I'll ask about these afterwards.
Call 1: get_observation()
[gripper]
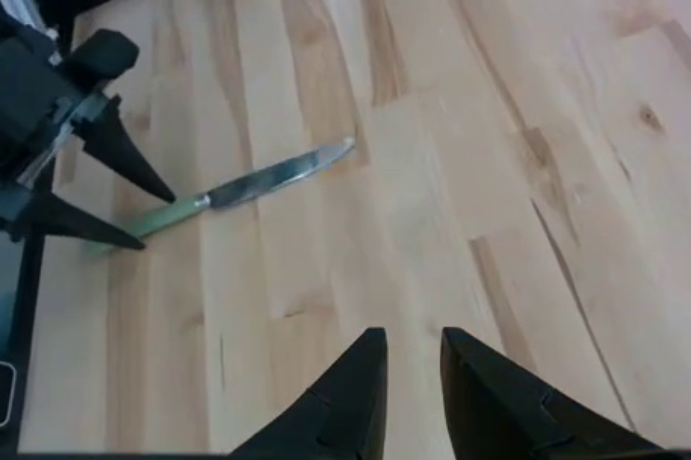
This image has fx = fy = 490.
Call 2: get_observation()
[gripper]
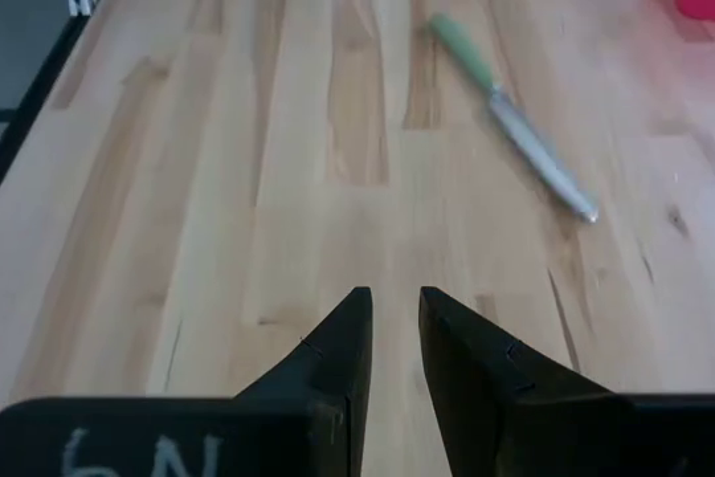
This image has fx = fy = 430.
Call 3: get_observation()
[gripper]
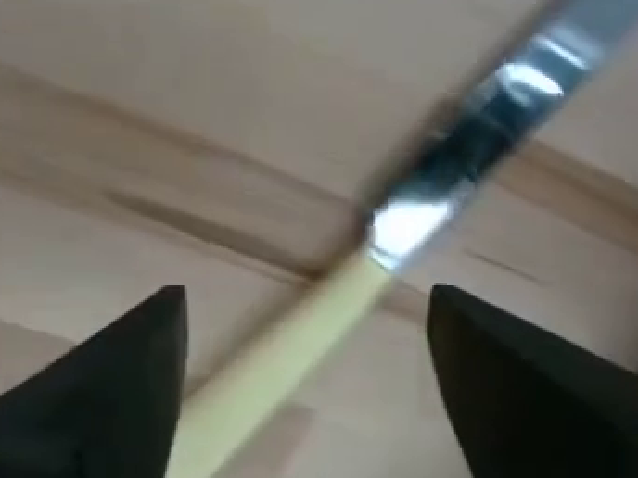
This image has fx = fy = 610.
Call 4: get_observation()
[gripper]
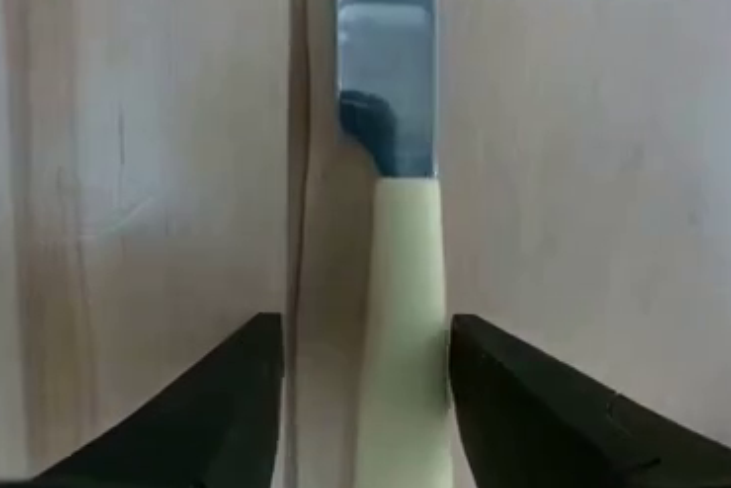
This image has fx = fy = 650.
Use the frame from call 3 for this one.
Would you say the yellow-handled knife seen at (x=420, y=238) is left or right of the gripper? Right.
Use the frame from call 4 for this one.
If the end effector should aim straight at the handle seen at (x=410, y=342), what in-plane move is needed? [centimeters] Right by 0.5 centimeters, then up by 0.1 centimeters.
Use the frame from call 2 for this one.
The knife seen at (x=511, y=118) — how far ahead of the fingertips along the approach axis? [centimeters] 22.3 centimeters.
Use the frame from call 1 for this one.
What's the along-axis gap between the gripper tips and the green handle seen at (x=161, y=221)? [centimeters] 25.9 centimeters.
